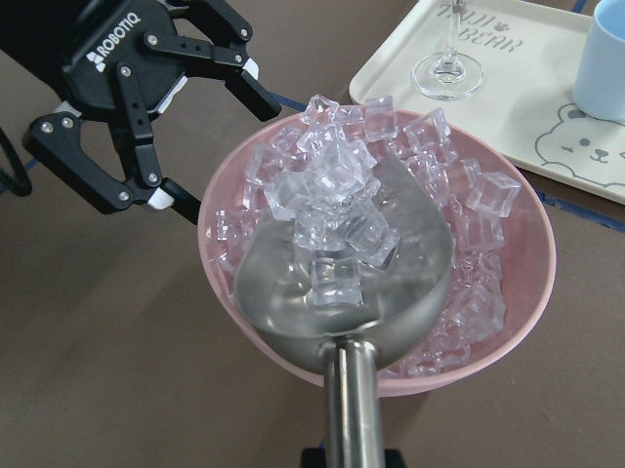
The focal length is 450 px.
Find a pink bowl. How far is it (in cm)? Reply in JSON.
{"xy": [528, 253], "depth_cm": 26.0}
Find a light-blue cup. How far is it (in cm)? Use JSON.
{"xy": [600, 83], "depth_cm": 38.4}
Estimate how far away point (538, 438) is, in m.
0.278
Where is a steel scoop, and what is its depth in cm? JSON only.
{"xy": [344, 341], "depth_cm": 14.4}
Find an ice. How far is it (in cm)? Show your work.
Pixel: (493, 194)
Endpoints: (484, 214), (502, 173)
Size in pixels = sqrt((502 - 484)^2 + (214 - 173)^2) = 45 px
Real size ≈ 2.8 cm
Distance = focal length * real size / size in pixels = 450 * 2.8 / 45 = 28.0 cm
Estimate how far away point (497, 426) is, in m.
0.284
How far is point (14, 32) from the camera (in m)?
0.227
